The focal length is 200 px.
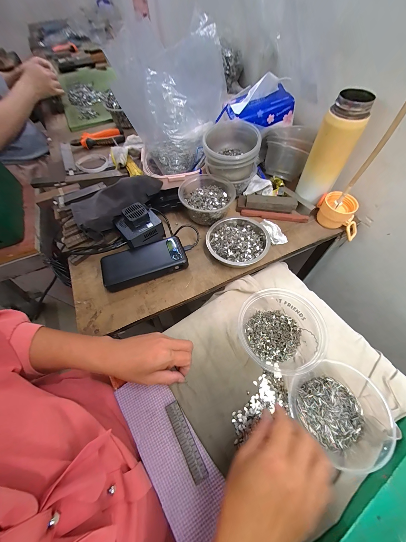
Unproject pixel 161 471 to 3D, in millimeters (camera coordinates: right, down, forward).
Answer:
(-56, 271, 249)

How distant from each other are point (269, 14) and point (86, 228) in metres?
0.569

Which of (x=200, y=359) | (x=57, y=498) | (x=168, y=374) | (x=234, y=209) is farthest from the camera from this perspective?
(x=234, y=209)

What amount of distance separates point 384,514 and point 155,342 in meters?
0.317

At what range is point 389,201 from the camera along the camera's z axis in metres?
0.387

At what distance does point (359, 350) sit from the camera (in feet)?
1.076

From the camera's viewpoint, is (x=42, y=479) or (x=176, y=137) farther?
(x=176, y=137)

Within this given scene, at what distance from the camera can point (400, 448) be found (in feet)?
0.727

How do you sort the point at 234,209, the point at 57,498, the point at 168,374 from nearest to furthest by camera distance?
the point at 57,498 → the point at 168,374 → the point at 234,209

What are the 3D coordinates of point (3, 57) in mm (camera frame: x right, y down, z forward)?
(-1257, -1335, 1418)

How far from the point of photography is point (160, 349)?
0.267m

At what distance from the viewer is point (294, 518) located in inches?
5.82

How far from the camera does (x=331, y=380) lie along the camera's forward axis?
0.946 feet

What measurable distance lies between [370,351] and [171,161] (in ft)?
1.801

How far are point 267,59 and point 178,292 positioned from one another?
0.573 metres

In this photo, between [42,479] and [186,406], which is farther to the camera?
[186,406]

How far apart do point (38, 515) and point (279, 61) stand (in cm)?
79.9

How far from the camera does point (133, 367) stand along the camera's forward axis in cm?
25.3

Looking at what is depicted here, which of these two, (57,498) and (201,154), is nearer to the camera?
(57,498)

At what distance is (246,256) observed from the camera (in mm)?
377

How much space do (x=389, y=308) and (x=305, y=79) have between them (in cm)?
52.9

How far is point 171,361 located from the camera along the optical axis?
0.861ft

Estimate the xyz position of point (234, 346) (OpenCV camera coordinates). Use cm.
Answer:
(5.4, 13.2, 33.1)
